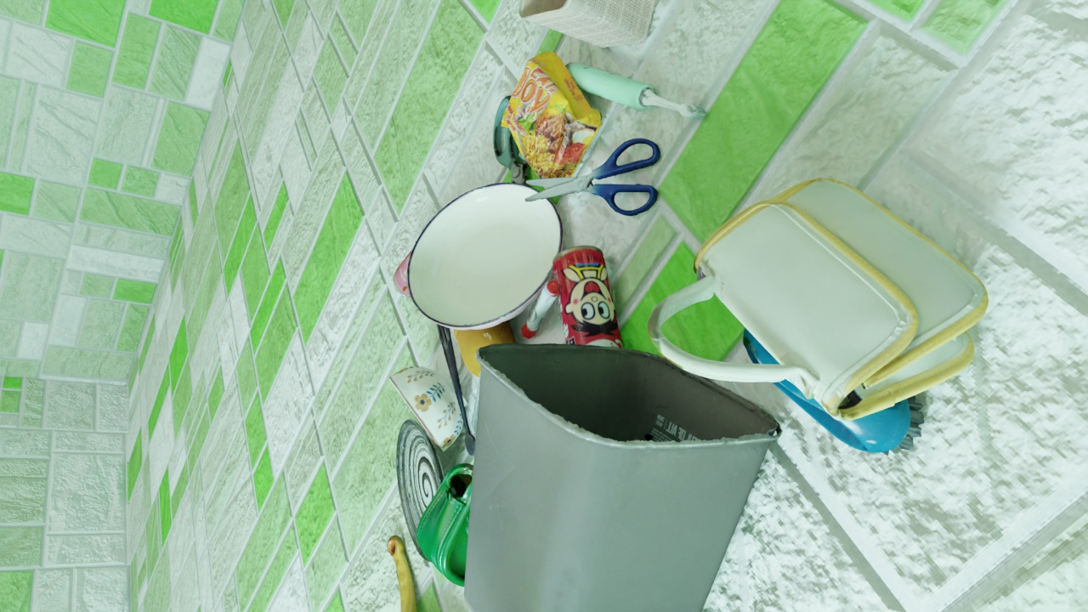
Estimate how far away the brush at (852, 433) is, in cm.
53.9
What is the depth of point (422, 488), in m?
0.97
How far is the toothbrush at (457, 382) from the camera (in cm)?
92.9
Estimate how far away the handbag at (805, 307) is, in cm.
50.5
